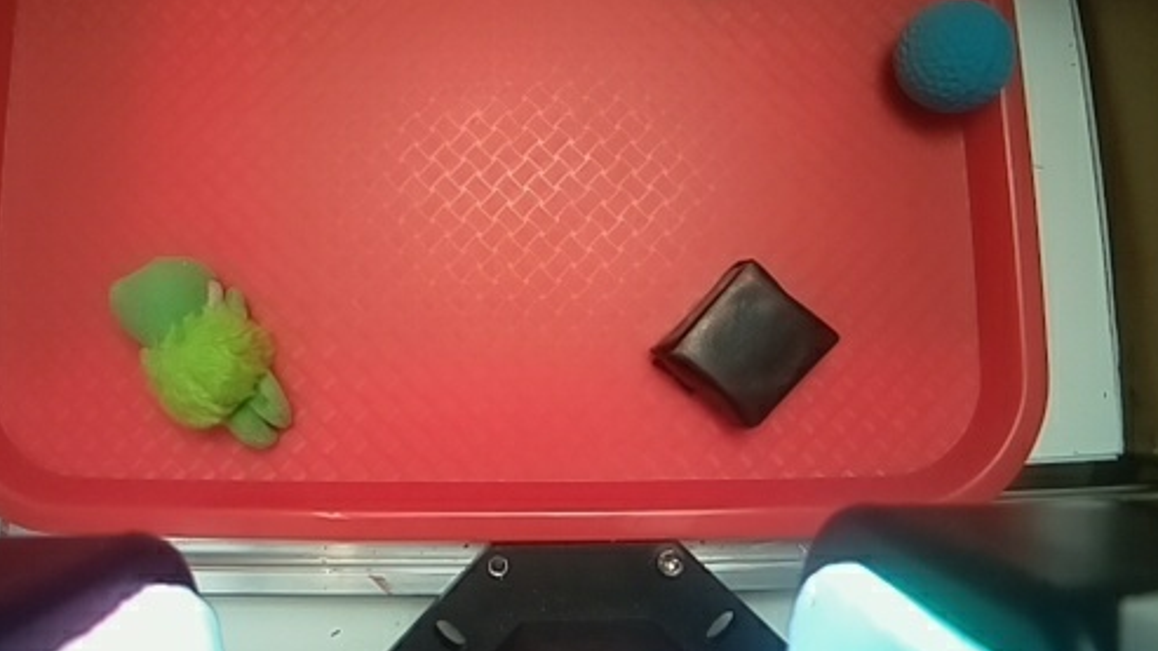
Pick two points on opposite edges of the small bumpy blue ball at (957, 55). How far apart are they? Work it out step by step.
True size: about 4.2 cm
Endpoints: (896, 55), (1013, 55)
Apparent size = 1013 - 896 = 117 px
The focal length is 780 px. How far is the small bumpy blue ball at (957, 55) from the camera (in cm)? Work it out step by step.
Distance from the camera = focal length * true size / apparent size = 780 * 4.2 / 117 = 28.0 cm
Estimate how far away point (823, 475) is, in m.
0.290
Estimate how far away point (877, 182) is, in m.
0.301
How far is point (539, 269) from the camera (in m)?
0.302
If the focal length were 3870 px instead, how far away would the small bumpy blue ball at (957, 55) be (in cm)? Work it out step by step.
Distance from the camera = focal length * true size / apparent size = 3870 * 4.2 / 117 = 138.9 cm
